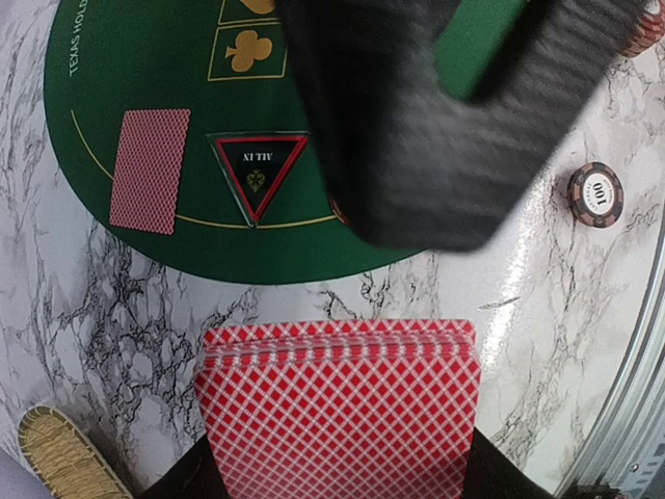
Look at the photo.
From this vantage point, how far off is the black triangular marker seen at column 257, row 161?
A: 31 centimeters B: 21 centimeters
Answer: B
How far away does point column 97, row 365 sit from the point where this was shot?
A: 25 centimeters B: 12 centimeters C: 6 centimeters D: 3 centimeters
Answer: A
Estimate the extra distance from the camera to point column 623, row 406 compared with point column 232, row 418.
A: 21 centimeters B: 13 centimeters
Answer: B
